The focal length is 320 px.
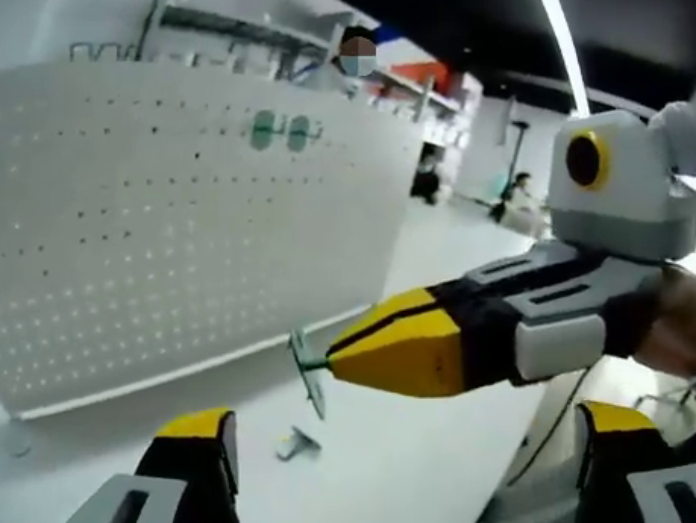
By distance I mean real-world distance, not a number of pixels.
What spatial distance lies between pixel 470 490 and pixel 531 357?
31.7cm

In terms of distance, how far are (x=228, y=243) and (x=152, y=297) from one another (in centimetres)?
11.6

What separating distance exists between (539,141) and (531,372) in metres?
5.721

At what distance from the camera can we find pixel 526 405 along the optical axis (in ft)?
1.399

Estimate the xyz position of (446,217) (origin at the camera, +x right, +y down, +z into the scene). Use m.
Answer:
(0.544, -0.246, 1.722)

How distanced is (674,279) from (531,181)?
549.2cm

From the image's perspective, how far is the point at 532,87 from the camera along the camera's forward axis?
161.13 inches

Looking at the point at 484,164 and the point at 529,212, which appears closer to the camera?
the point at 529,212

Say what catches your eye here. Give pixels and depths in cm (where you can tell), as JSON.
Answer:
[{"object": "green hook assembly", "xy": [310, 372]}, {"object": "white pegboard mounting plate", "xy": [170, 238], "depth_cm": 31.7}]

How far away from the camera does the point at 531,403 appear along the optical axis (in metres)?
0.430

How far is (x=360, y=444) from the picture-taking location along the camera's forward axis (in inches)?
13.52

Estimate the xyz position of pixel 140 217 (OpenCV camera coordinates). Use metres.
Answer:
(-0.218, -0.044, 0.282)

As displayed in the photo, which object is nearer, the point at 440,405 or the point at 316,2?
the point at 440,405

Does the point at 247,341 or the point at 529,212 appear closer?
the point at 247,341

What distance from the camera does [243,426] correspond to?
33.8cm

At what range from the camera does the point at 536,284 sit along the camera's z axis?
12.6 centimetres

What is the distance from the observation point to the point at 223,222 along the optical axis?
35.9 centimetres

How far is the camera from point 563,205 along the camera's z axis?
0.423 ft
